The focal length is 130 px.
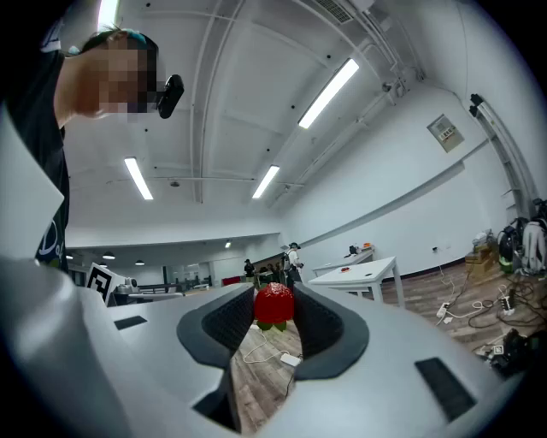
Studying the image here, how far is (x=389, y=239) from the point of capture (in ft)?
6.605

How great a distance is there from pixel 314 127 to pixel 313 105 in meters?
0.991

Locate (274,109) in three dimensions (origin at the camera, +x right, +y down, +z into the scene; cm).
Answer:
(2.2, -194.8, 189.5)

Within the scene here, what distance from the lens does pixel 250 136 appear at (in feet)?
7.735

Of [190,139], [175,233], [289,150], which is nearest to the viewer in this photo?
[190,139]

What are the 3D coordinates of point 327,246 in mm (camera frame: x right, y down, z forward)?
(1517, 796, 3405)

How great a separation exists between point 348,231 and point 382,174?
1.469 m

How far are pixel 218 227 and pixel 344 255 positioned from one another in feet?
12.320

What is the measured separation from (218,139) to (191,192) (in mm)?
2085

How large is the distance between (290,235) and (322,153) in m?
3.032

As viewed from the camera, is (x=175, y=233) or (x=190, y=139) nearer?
(x=190, y=139)

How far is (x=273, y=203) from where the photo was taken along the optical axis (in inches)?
187.88

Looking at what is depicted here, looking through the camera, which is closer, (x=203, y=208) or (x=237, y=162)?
(x=237, y=162)

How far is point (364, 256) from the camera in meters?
2.035

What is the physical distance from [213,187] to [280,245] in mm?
3184

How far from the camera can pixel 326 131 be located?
241.4 centimetres

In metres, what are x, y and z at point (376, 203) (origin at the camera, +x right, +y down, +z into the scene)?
(2.048, -0.302, 2.160)

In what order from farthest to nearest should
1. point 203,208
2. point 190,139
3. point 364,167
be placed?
1. point 203,208
2. point 364,167
3. point 190,139

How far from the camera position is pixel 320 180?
337.8 centimetres

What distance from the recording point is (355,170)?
2.455 meters

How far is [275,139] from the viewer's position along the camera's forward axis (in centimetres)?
255.3

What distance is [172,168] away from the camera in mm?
2546

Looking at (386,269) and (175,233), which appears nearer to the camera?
(386,269)
